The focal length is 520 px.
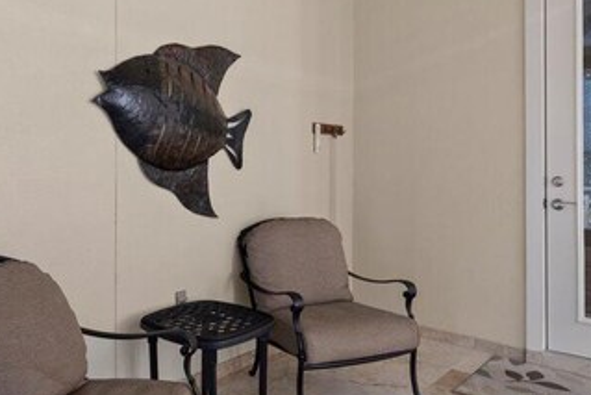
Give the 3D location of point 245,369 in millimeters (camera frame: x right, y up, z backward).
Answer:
(-334, -1060, -3283)

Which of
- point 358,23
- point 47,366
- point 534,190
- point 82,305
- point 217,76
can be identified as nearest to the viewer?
point 47,366

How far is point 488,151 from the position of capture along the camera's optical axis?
3749 millimetres

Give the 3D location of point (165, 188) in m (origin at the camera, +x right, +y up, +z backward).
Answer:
(-0.71, 0.05, -2.73)

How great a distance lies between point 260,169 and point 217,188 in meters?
0.41

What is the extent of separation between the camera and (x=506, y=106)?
3661 millimetres

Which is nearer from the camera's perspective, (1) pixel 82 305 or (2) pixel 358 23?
(1) pixel 82 305

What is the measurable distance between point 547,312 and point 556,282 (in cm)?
20

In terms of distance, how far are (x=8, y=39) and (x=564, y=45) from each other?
3214mm

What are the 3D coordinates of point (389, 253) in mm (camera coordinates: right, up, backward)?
(686, -411, -4171)

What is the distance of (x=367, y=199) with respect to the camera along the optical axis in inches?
168

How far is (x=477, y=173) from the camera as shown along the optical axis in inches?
150

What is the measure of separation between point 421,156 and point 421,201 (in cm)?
33

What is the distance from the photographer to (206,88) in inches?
114

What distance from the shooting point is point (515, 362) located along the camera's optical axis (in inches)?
144

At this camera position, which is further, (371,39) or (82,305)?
(371,39)

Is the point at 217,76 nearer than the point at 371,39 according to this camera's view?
Yes

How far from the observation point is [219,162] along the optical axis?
3.06 metres

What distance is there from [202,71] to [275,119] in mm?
722

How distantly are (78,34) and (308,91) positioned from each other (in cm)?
189

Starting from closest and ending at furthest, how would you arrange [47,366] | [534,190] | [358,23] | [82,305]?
[47,366]
[82,305]
[534,190]
[358,23]

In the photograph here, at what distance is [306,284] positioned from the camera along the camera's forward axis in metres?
3.16

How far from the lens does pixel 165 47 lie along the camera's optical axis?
2.68m
